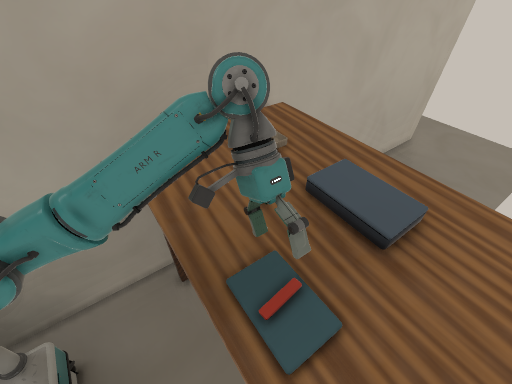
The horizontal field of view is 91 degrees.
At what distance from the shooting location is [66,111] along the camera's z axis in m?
0.74

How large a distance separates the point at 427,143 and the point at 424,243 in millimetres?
2294

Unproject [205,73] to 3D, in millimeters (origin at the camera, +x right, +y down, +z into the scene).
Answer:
(-184, -431, 916)

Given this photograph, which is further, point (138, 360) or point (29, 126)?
point (138, 360)

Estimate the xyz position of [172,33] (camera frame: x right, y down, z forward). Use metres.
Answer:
(-0.261, -0.495, 0.786)

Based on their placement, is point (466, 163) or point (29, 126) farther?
point (466, 163)

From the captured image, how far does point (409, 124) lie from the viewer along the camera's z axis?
2232mm

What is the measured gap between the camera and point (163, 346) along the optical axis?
1084mm

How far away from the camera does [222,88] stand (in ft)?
0.94

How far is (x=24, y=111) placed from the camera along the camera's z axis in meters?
0.68

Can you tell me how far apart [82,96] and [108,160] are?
23.61 inches

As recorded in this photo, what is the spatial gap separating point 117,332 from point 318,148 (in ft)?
3.83

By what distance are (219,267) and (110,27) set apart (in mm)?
712

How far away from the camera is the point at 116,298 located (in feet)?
4.07

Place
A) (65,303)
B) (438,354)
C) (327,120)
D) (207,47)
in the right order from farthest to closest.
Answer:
1. (327,120)
2. (65,303)
3. (207,47)
4. (438,354)

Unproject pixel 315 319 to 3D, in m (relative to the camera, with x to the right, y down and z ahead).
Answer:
(0.097, 0.209, 0.412)

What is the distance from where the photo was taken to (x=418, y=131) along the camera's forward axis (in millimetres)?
2553

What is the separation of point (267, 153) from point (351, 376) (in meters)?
0.34

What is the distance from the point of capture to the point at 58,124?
74.4cm

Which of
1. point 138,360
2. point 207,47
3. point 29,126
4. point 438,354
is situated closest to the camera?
point 438,354

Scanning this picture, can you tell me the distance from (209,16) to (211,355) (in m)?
1.28

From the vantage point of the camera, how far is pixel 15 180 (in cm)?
75.9

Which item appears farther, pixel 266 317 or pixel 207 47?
pixel 207 47
